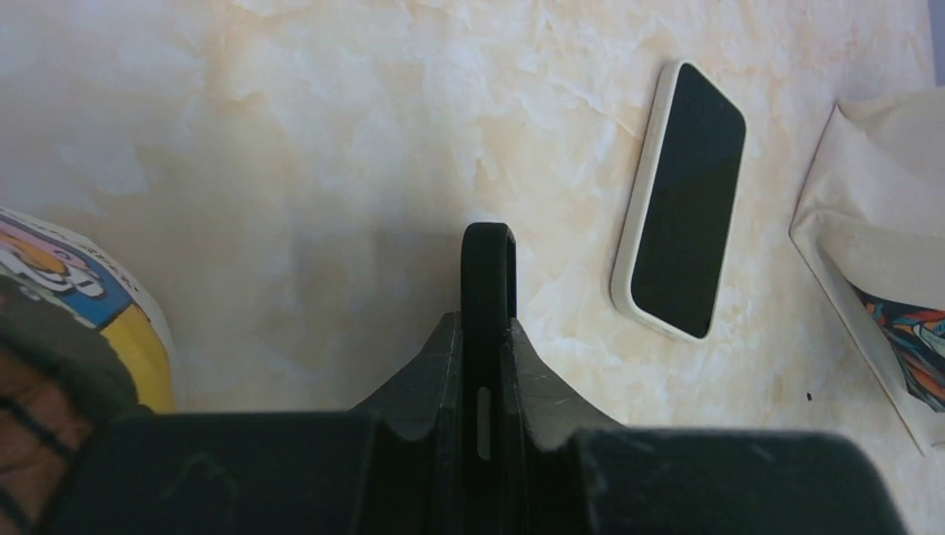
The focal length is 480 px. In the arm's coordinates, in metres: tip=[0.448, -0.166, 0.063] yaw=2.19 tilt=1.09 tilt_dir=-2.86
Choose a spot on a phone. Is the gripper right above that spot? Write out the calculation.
Phone: pixel (671, 251)
Going straight down, the gripper lands at: (419, 329)
Offset right in the picture ≈ 0.139 m
Offset up in the picture ≈ 0.040 m
Picture right, in the arm's axes = (cos(yaw), sin(yaw)) = (cos(2.19), sin(2.19)) = (-0.580, 0.814)
Picture up, in the arm's axes = (-sin(yaw), cos(yaw)) = (-0.814, -0.580)
Move = offset right · picture right + offset up · picture up = 0.139 · (-0.580, 0.814) + 0.040 · (-0.814, -0.580) = (-0.113, 0.090) m
New position = tip + move = (0.448, -0.166) + (-0.113, 0.090) = (0.335, -0.076) m
Distance to move = √((-0.113)² + 0.090²) = 0.144 m
Lined up (within 0.02 m)? 0.144 ≥ 0.02, so no
